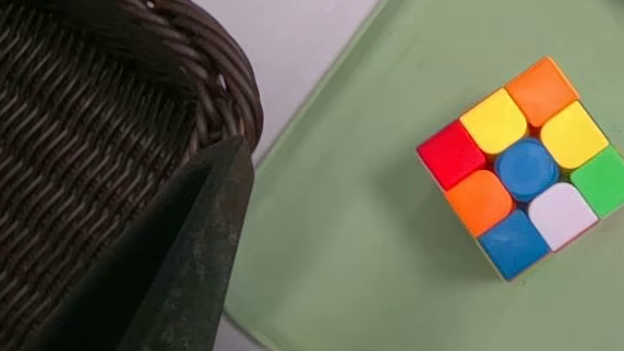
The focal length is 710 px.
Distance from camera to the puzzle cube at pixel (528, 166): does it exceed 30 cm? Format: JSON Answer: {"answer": false}
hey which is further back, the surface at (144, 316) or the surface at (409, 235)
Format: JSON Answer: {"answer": "surface at (409, 235)"}
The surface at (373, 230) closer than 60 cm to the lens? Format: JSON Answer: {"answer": true}
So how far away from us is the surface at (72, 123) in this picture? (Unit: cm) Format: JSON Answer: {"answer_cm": 33.2}
